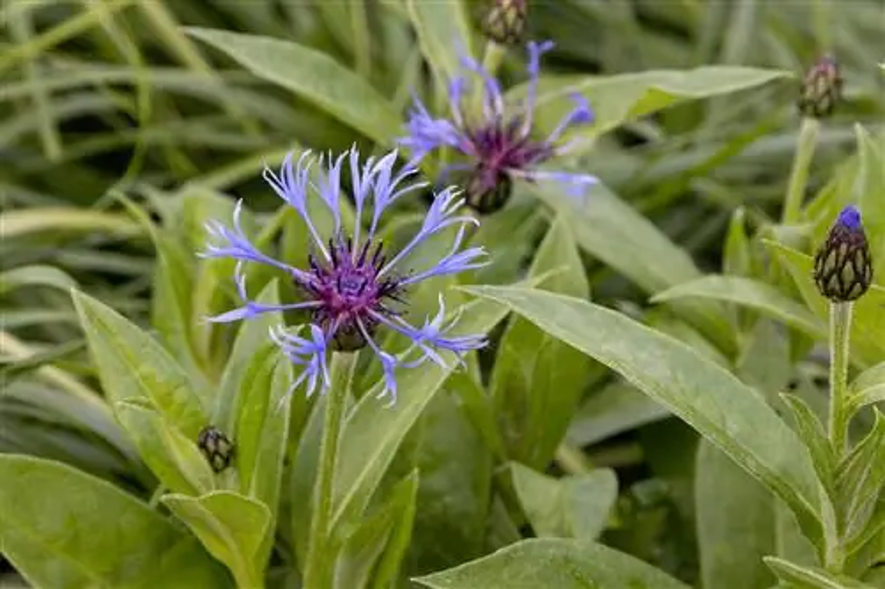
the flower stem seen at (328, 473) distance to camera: 18.1 inches
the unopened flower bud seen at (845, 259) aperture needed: 0.5 inches
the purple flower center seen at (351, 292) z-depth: 17.3 inches
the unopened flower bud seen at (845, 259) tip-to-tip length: 0.8 inches
